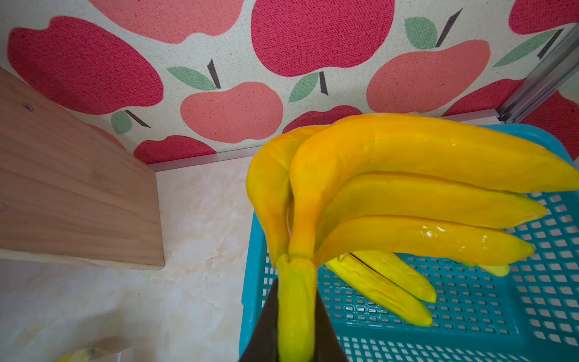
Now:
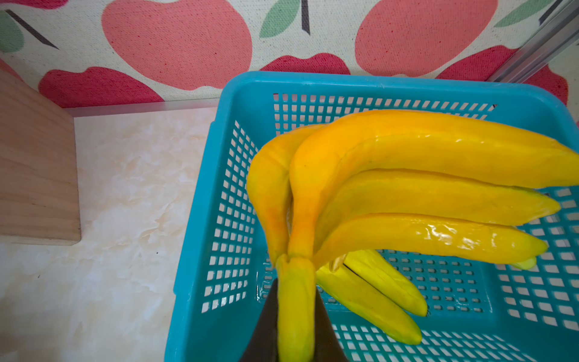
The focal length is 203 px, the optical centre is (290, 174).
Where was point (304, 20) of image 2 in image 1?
[323, 86]
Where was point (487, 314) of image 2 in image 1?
[513, 336]
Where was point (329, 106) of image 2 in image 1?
hidden
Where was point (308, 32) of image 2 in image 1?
[326, 93]
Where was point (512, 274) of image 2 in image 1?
[533, 297]
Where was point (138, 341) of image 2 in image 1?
[208, 346]
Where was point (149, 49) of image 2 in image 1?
[208, 120]
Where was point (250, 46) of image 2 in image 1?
[281, 109]
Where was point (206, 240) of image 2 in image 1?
[261, 262]
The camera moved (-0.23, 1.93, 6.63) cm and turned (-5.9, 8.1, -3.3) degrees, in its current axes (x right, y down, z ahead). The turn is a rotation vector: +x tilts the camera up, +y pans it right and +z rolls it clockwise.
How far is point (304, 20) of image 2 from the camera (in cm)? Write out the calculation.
In image 1: (323, 86)
Lens distortion: small, but non-square pixels can throw off triangulation
Depth by eye ~ 27.5 cm
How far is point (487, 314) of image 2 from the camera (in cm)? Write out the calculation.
In image 1: (513, 336)
Lens distortion: small, but non-square pixels can throw off triangulation
Depth by eye ~ 22.6 cm
